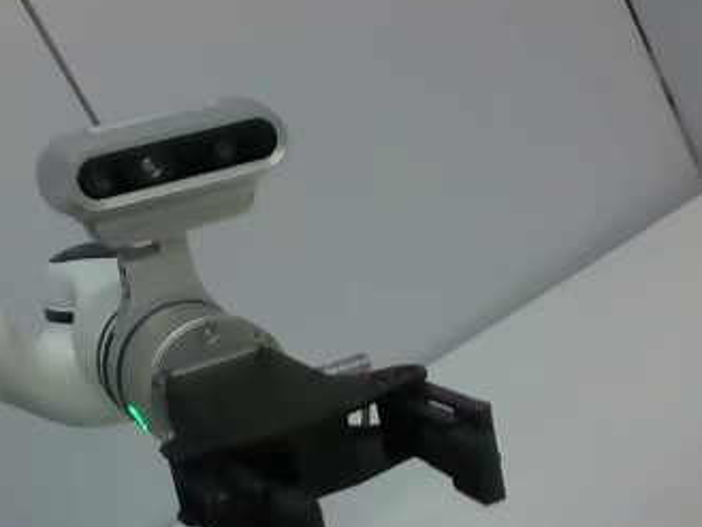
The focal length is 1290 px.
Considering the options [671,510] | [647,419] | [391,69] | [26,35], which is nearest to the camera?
[671,510]

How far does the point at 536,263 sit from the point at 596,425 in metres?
0.262

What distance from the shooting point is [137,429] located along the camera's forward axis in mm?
919

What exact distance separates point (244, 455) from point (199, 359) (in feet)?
0.168

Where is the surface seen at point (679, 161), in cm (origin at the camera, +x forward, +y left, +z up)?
(105.8, -25.8, 8.0)

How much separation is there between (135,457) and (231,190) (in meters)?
0.480

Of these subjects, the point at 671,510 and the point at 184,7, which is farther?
the point at 184,7

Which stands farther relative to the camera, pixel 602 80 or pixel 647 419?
pixel 602 80

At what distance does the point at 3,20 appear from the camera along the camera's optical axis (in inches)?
33.17

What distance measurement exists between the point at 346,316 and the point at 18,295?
245mm

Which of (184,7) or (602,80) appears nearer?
(184,7)

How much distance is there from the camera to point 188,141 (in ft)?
1.527

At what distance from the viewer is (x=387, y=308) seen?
3.209 feet

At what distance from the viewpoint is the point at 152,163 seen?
462mm

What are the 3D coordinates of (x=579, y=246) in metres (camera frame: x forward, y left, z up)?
(1.034, -0.178, 0.013)

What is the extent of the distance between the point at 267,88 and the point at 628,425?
348mm

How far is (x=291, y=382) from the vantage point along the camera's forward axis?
46.4 cm

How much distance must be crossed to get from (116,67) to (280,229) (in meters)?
0.164

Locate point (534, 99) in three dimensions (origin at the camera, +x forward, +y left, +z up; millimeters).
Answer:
(1003, -137, 123)

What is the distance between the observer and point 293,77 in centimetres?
92.7

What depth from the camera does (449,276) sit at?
99.4 cm

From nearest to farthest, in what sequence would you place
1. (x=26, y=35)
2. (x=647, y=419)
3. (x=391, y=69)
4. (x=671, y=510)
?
(x=671, y=510) < (x=647, y=419) < (x=26, y=35) < (x=391, y=69)

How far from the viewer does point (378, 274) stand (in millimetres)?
972
